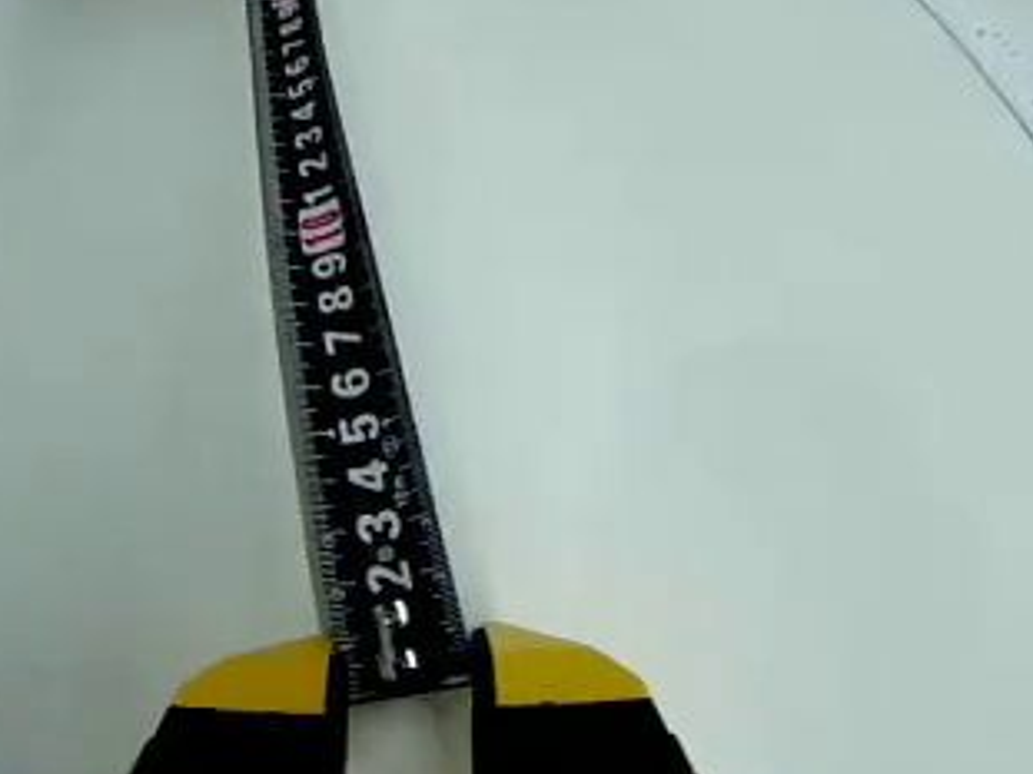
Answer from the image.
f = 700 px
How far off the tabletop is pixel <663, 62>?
Its height is 0 millimeters.
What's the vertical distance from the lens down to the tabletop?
The camera is at 144 millimeters.
